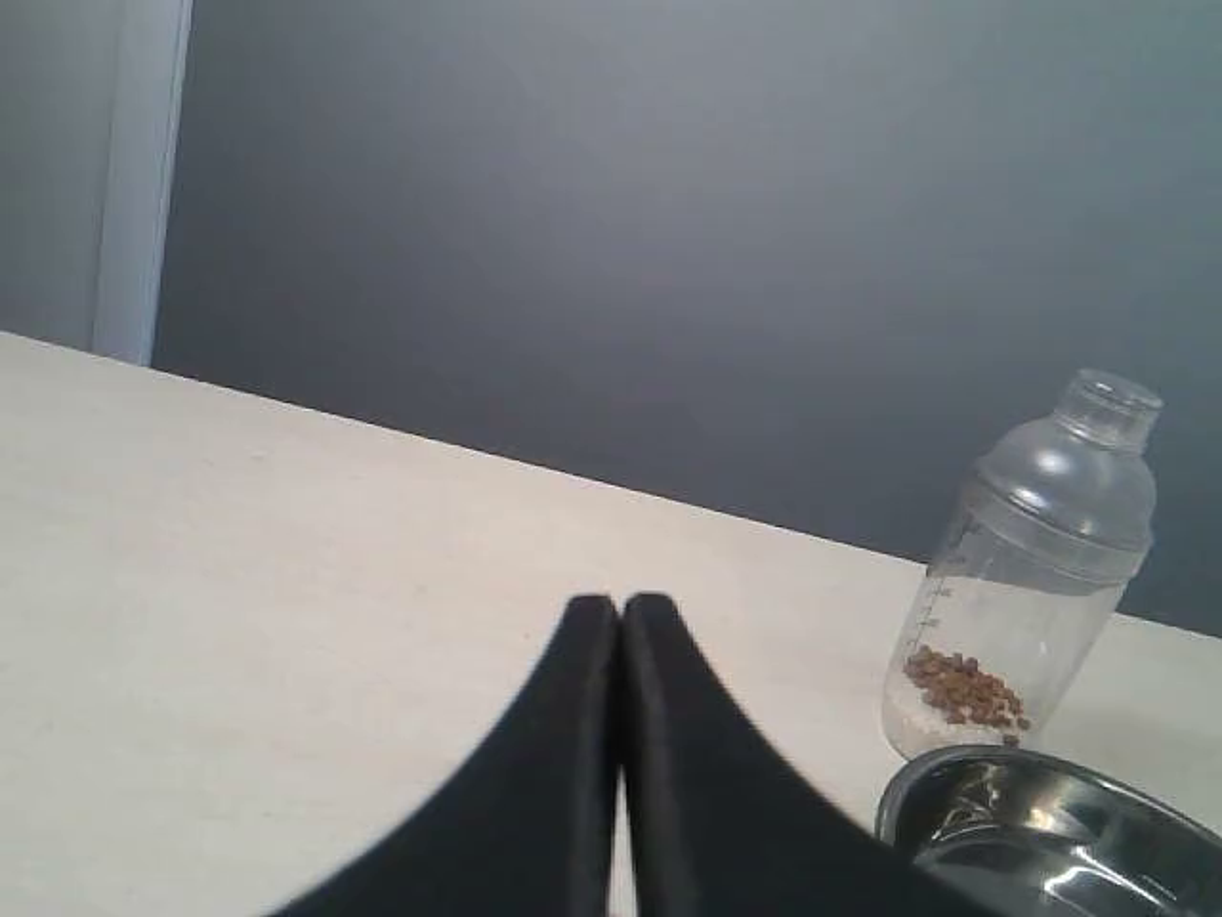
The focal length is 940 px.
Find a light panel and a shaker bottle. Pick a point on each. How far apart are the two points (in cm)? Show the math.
Light panel: at (134, 172), depth ≈ 99.5 cm
Shaker bottle: at (1022, 575), depth ≈ 45.9 cm
Difference across the image ≈ 77.2 cm
Depth difference = 99.5 - 45.9 = 53.6 cm
Straight-line distance = √(difference across the image² + depth difference²) = √(77.2² + 53.6²) = 94.0 cm
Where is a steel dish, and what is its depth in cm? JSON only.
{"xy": [1041, 831], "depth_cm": 46.8}
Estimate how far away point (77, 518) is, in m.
0.50
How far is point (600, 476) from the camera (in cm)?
108.6
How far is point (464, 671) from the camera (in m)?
0.47
